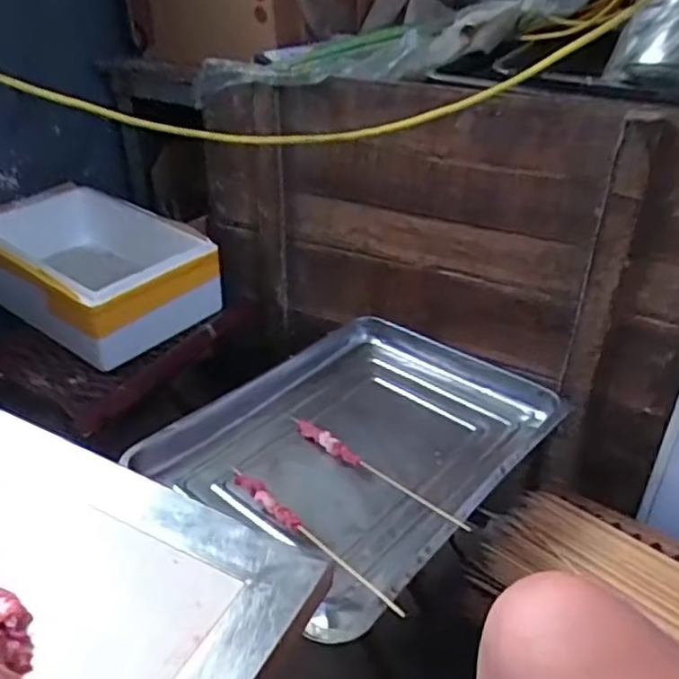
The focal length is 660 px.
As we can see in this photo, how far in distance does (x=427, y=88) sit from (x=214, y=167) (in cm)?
35.1

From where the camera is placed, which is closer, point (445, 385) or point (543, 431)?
point (543, 431)

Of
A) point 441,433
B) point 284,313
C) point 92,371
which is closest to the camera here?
point 441,433

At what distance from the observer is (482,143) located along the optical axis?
84.0 cm

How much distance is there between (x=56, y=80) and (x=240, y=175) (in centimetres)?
40.9

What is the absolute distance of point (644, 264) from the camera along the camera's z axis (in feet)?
2.618

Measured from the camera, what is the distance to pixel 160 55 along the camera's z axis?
3.703ft

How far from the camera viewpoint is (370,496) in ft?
2.317

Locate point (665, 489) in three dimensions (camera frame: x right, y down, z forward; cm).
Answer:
(38.9, 17.9, 79.3)

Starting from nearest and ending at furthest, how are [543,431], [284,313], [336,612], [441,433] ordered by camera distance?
[336,612] → [543,431] → [441,433] → [284,313]

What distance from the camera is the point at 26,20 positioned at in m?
1.067

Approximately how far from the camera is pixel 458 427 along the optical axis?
82.9 centimetres

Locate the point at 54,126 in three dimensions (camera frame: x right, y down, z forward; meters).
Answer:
(-0.478, -0.358, 1.115)

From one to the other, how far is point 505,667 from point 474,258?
58.7 cm

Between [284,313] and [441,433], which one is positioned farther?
[284,313]

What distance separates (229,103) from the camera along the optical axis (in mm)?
959

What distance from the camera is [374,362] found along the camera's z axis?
3.065ft

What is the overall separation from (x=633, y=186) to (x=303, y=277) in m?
0.511

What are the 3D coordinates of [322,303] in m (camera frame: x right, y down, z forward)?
(-0.027, -0.060, 1.088)

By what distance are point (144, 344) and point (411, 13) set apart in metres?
0.766

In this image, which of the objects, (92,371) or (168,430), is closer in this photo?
(168,430)

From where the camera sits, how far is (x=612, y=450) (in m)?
0.944

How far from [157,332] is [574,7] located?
78.5 centimetres
